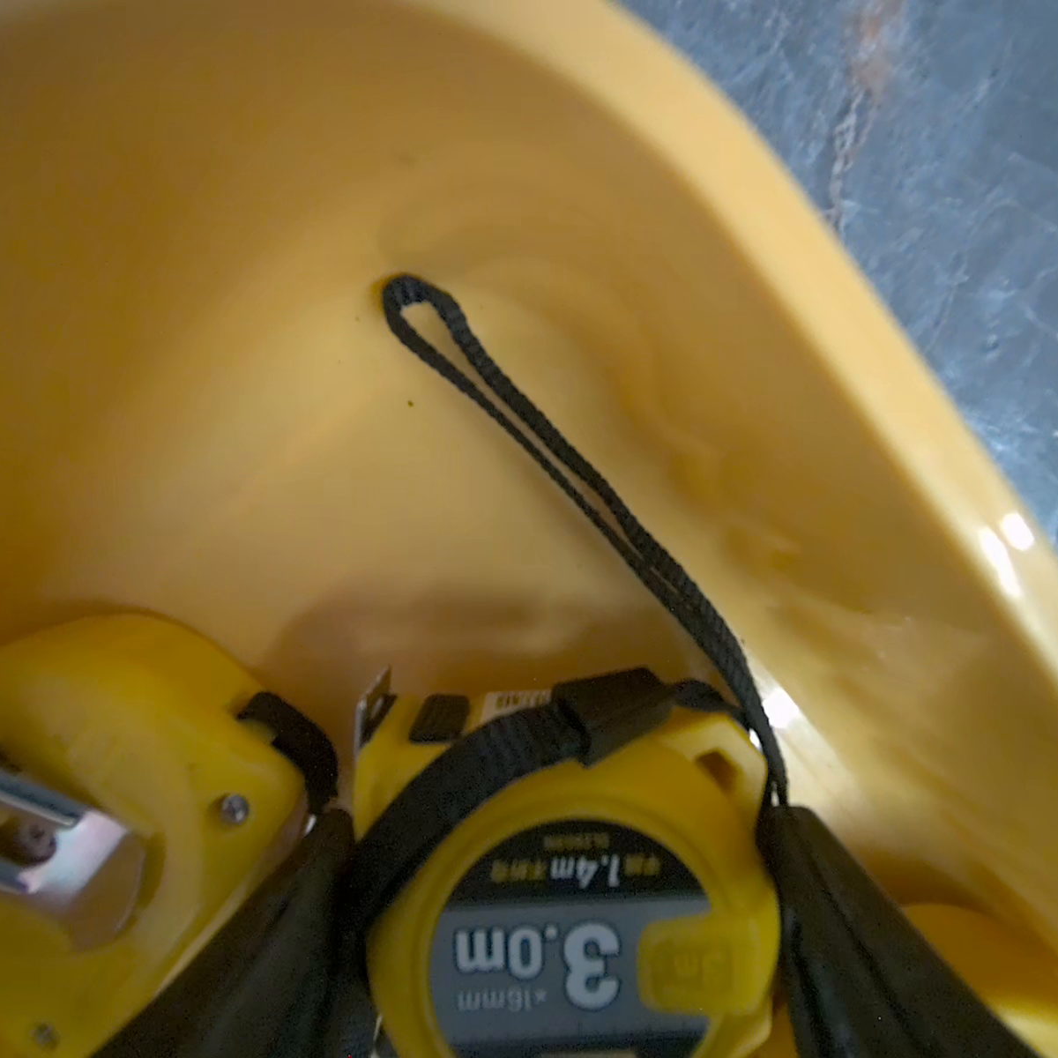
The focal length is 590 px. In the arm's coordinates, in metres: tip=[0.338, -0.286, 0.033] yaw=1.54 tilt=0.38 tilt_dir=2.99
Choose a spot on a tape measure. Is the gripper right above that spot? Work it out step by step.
Tape measure: at (529, 954)
Going straight down, the gripper lands at: (559, 847)
Error right in the picture ≈ -0.005 m
Error up in the picture ≈ 0.000 m
Picture right, in the arm's axes = (cos(yaw), sin(yaw)) = (cos(1.54), sin(1.54)) = (0.031, 1.000)
Picture up, in the arm's axes = (-sin(yaw), cos(yaw)) = (-1.000, 0.031)
Move = error right × picture right + error up × picture up = -0.005 × (0.031, 1.000) + 0.000 × (-1.000, 0.031) = (0.000, -0.005) m
New position = tip + move = (0.338, -0.286) + (0.000, -0.005) = (0.338, -0.291) m
Length of the move = √(0.000² + (-0.005)²) = 0.005 m
Lined up (within 0.02 m)? 0.005 < 0.02, so yes
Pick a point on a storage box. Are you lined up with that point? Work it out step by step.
Storage box: at (846, 460)
Going straight down, the gripper lands at: (559, 847)
Error right in the picture ≈ 0.023 m
Error up in the picture ≈ 0.058 m
Picture right, in the arm's axes = (cos(yaw), sin(yaw)) = (cos(1.54), sin(1.54)) = (0.031, 1.000)
Picture up, in the arm's axes = (-sin(yaw), cos(yaw)) = (-1.000, 0.031)
Move = error right × picture right + error up × picture up = 0.023 × (0.031, 1.000) + 0.058 × (-1.000, 0.031) = (-0.057, 0.025) m
New position = tip + move = (0.338, -0.286) + (-0.057, 0.025) = (0.281, -0.261) m
Length of the move = √((-0.057)² + 0.025²) = 0.062 m
Lined up (within 0.02 m)? 0.062 ≥ 0.02, so no
